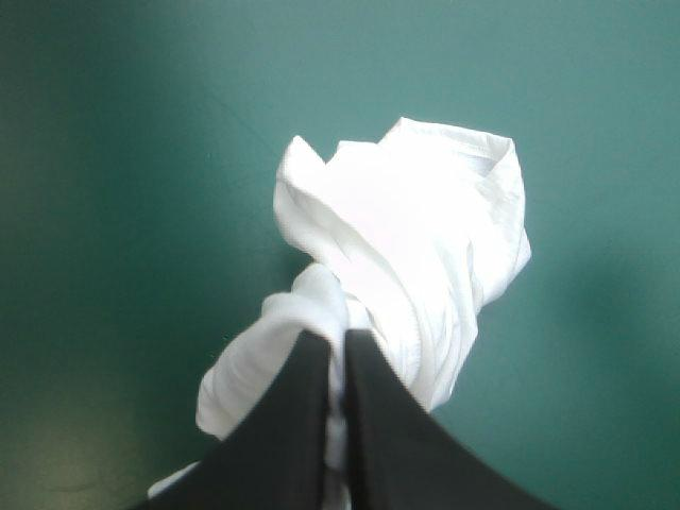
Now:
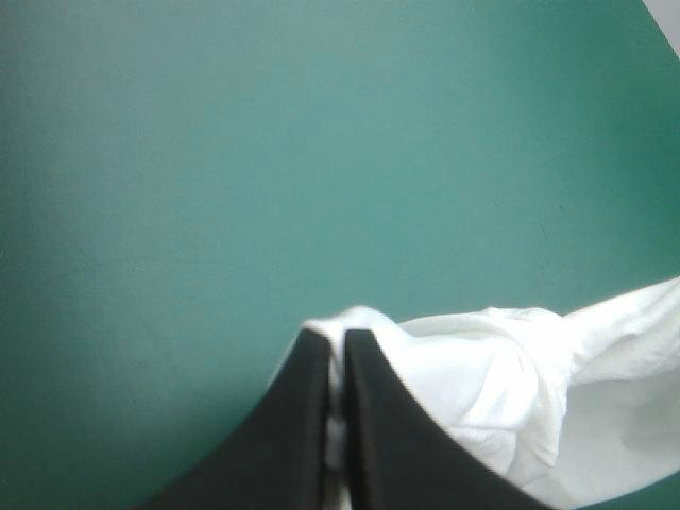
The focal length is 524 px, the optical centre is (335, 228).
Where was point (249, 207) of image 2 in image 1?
[424, 104]
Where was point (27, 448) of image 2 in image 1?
[238, 317]
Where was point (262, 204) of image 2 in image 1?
[438, 100]
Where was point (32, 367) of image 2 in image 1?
[238, 249]
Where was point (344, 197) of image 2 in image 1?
[528, 89]
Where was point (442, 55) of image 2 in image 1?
out of view
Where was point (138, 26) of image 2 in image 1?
out of view
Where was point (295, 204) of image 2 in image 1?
[473, 99]
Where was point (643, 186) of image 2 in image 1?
out of view
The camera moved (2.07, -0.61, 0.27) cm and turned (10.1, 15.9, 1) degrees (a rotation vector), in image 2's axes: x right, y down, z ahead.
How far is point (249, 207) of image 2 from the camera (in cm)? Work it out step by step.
In image 1: (424, 104)
Lens distortion: small
Without the rotation = (424, 104) rotated by (-10.1, -15.9, -1) degrees = (275, 199)
Disparity in x = 275 - 249 = 26 px
Pixels from centre = 275 - 335 = -60 px
Depth = (focal length × move right - pixels from centre × move ahead) / disparity = (524 × 2.07 - (-60) × 0.27) / 26 = (1084.68 - (-16.2)) / 26 = 1100.88 / 26 = 42.3 cm
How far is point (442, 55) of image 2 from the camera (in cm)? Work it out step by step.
In image 1: out of view, so can't triangulate
Depth by eye ≈ 56.6 cm
